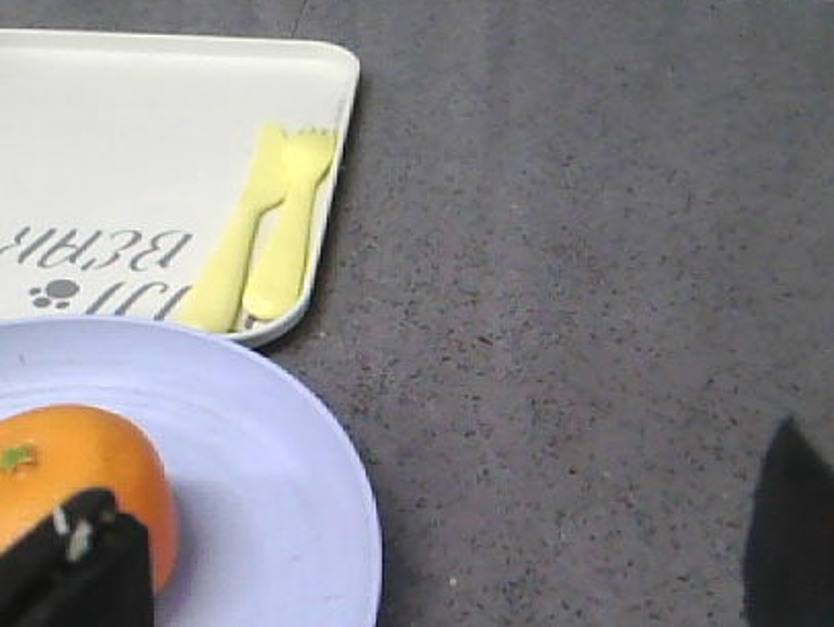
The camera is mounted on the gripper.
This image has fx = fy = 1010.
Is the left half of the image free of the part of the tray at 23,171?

No

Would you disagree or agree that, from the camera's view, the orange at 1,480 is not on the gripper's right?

Agree

